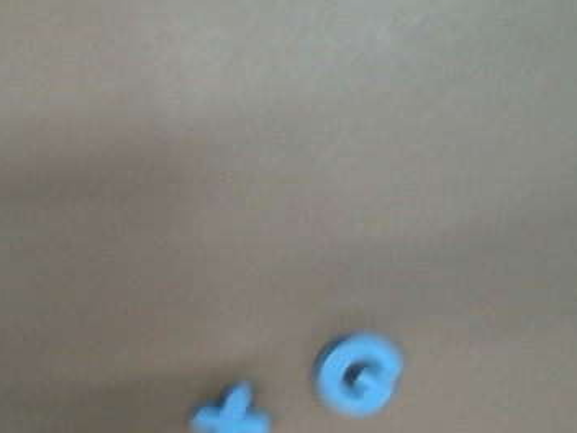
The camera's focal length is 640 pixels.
Estimate the distance between the camera and the point at (218, 94). Answer: 23.3 centimeters
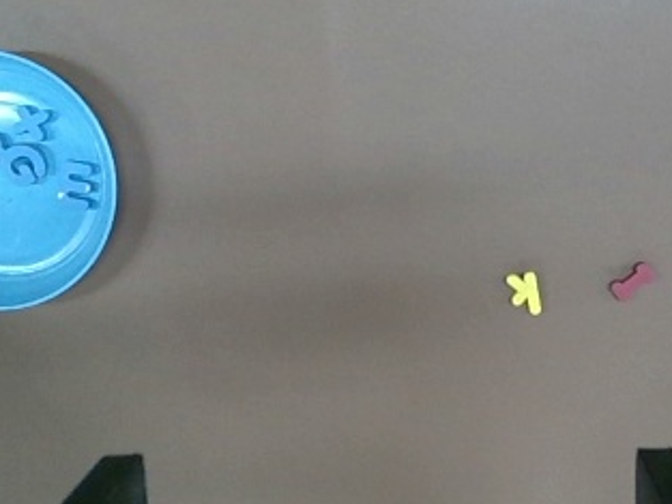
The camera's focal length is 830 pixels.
Estimate the distance between the camera and the point at (595, 97). Answer: 58.9 centimeters
